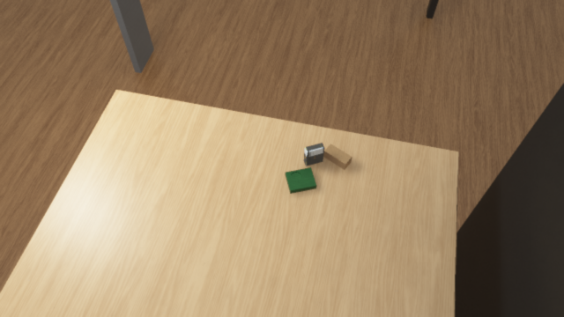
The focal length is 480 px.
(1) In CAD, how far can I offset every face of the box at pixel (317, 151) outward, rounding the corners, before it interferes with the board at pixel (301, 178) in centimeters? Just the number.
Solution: 1.4
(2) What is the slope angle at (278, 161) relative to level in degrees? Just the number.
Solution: 0
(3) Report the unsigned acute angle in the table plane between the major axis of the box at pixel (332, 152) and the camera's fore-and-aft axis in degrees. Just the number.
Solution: 52
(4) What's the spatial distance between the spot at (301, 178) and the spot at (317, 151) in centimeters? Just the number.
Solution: 7.6
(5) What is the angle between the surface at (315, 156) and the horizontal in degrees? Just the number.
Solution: 90
